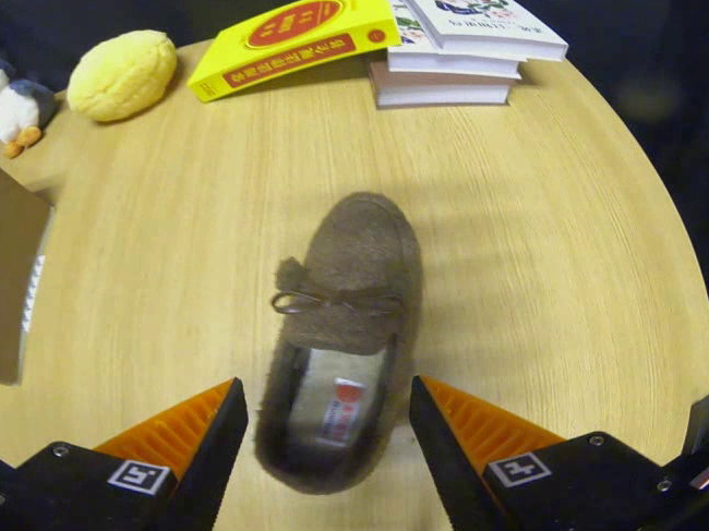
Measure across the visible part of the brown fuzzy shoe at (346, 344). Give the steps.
Real size: about 7.6 cm
Endpoints: (279, 336), (412, 352)
Size in pixels = sqrt((412 - 279)^2 + (352 - 336)^2) = 134 px
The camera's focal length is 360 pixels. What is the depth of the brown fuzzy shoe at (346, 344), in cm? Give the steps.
Distance = focal length * real size / size in pixels = 360 * 7.6 / 134 = 20.4 cm
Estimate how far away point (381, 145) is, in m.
0.34
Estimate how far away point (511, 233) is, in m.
0.28
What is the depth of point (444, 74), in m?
0.33
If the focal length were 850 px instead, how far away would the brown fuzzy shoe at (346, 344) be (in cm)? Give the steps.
Distance = focal length * real size / size in pixels = 850 * 7.6 / 134 = 48.2 cm
